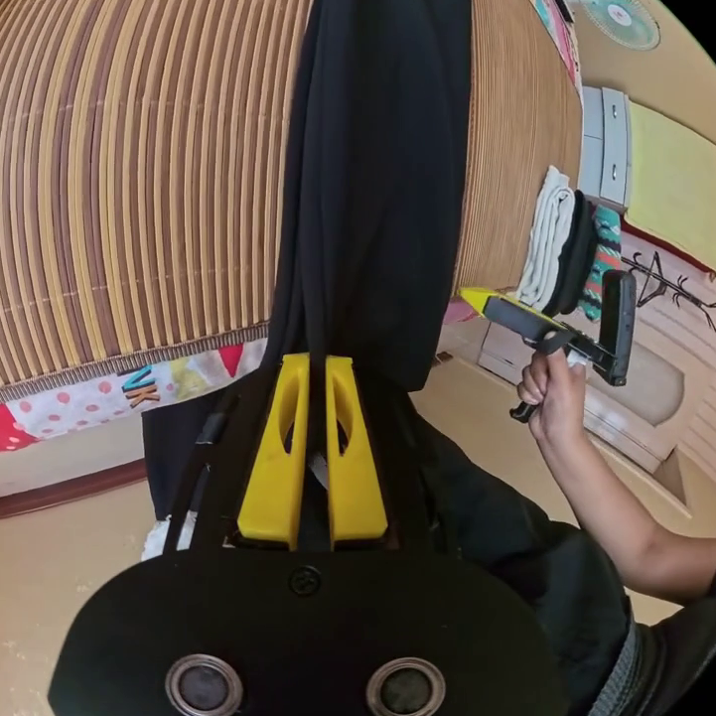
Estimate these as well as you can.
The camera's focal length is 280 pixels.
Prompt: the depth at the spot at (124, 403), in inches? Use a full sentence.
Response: The spot at (124, 403) has a depth from the camera of 5.8 in.

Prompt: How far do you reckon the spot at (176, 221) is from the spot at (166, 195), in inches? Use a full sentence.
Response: distance from the spot at (176, 221) to the spot at (166, 195) is roughly 0.7 in

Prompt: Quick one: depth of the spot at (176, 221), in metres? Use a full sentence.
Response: From where the picture was taken, the spot at (176, 221) is about 0.123 m away.

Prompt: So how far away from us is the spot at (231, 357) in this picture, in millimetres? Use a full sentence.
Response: The estimated depth of the spot at (231, 357) from the camera is 191 mm.

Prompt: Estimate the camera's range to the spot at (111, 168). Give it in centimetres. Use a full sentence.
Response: The range from the camera to the spot at (111, 168) is 8.5 cm.

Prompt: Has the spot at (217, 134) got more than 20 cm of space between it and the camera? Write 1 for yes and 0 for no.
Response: 0

